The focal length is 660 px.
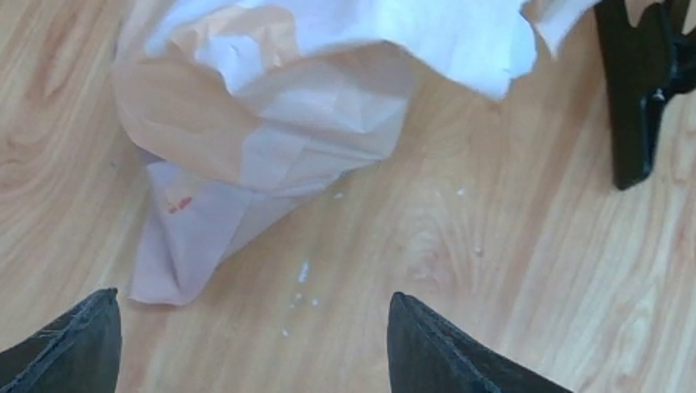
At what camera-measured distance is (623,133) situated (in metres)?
0.306

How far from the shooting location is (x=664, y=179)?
0.313m

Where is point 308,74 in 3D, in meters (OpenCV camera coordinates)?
(-0.010, -0.029, 0.160)

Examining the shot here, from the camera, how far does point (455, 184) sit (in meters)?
0.305

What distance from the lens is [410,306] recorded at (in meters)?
0.138

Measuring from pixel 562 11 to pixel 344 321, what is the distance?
0.471ft

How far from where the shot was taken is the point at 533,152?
312mm

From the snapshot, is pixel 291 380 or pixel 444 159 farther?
pixel 444 159

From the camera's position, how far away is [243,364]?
27.2cm

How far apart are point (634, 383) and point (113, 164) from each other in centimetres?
24.2

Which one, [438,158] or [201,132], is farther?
[438,158]

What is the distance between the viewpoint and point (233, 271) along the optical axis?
0.284m

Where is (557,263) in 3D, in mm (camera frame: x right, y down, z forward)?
(88, 29, 297)

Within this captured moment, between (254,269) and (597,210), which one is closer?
(254,269)

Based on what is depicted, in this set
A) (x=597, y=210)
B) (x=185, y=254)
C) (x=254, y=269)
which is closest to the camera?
(x=185, y=254)

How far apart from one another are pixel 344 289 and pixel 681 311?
14.1cm

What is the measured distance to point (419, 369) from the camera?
0.399 feet

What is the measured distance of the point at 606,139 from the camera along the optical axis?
1.040ft

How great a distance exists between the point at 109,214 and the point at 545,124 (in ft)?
0.664

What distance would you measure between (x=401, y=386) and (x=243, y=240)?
147mm

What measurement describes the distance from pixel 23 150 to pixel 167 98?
128mm

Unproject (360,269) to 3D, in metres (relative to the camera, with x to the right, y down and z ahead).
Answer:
(0.004, 0.032, 0.289)

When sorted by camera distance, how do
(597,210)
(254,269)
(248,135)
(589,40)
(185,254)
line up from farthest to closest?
(589,40) → (597,210) → (254,269) → (185,254) → (248,135)
